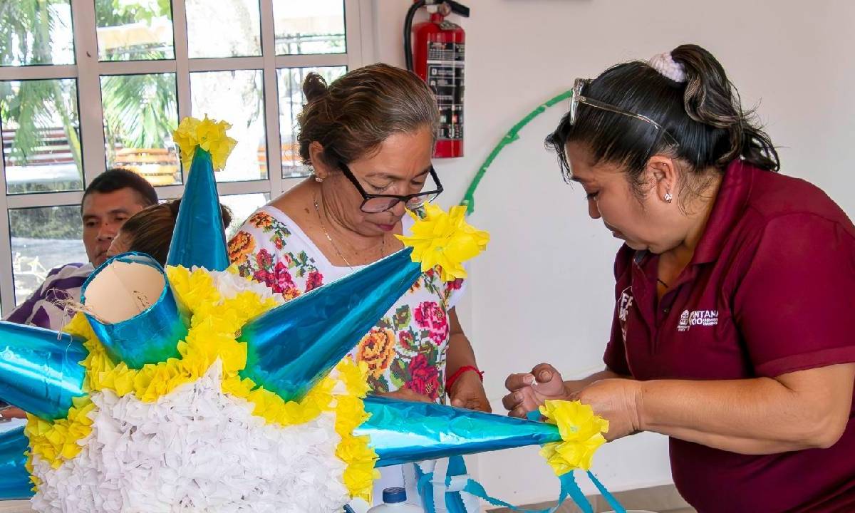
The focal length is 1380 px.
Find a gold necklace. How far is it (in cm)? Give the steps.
Position in the image: (333, 242)
Endpoints: (312, 201), (381, 257)
Span in the image = √((381 − 312)² + (257 − 201)²) = 89 px
Actual span ≈ 14.4 cm
Depth = focal length × actual span ÷ span in the image = 1380 × 14.4 ÷ 89 = 223.3 cm
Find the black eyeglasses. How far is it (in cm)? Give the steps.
Position in the image: (392, 198)
Endpoints: (356, 189), (437, 195)
Span in the image = √((437 − 356)² + (195 − 189)²) = 81 px
Actual span ≈ 12.3 cm
Depth = focal length × actual span ÷ span in the image = 1380 × 12.3 ÷ 81 = 209.6 cm
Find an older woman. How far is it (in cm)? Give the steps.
Position in the image: (363, 228)
Endpoints: (315, 74), (400, 471)
Span in the image = √((400 − 315)² + (471 − 74)²) = 406 px
Actual span ≈ 62.2 cm
Depth = focal length × actual span ÷ span in the image = 1380 × 62.2 ÷ 406 = 211.4 cm
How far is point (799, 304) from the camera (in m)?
1.759
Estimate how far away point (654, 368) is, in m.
1.963
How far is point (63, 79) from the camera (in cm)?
320.0
